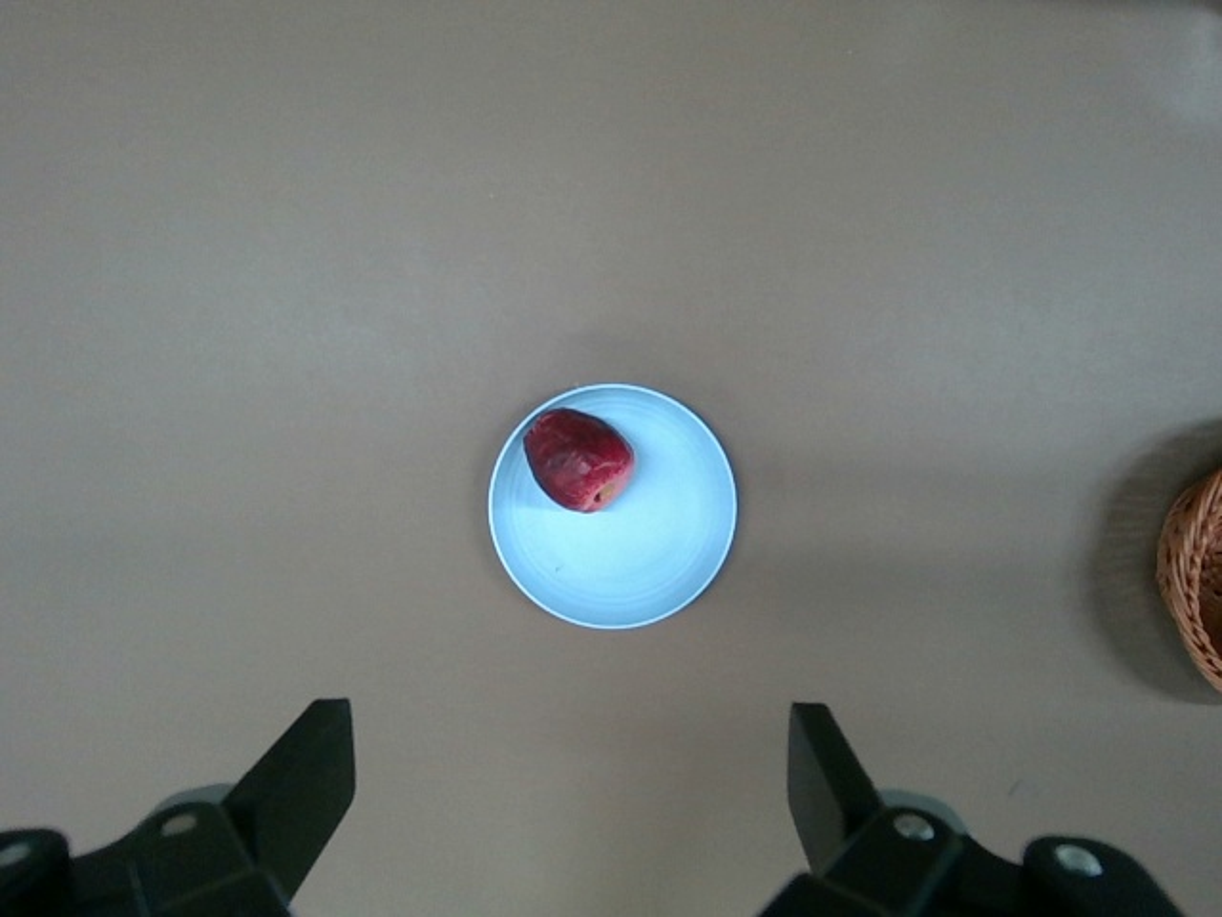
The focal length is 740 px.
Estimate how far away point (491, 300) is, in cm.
60.1
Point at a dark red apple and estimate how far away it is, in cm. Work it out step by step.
Location: (579, 457)
Edges: (537, 418), (616, 497)
Apparent span = sqrt((616 - 537)**2 + (497 - 418)**2) = 112 px
Actual span ~ 8.5 cm
Depth = focal length * actual span / apparent span = 740 * 8.5 / 112 = 56.2 cm
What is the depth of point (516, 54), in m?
0.579
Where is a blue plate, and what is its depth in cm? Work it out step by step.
Location: (625, 564)
Edges: (489, 506), (736, 506)
Apparent span = 736 - 489 = 247 px
Actual span ~ 19.9 cm
Depth = focal length * actual span / apparent span = 740 * 19.9 / 247 = 59.6 cm
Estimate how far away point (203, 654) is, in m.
0.633
